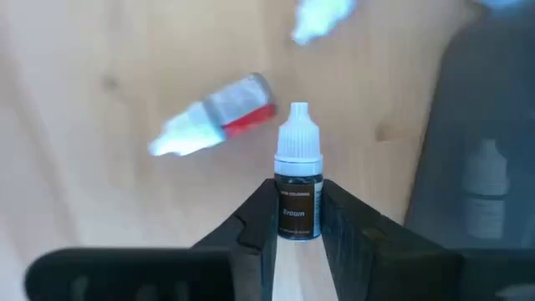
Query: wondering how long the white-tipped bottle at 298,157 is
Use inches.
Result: 1.9 in
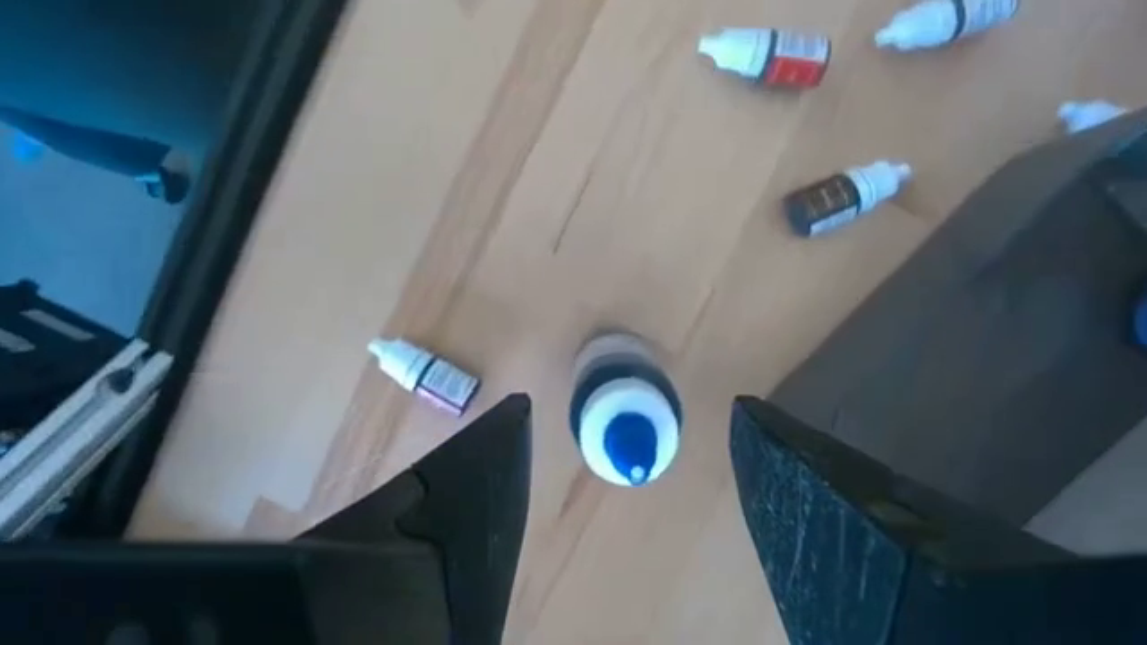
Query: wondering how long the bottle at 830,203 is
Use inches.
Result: 2.0 in
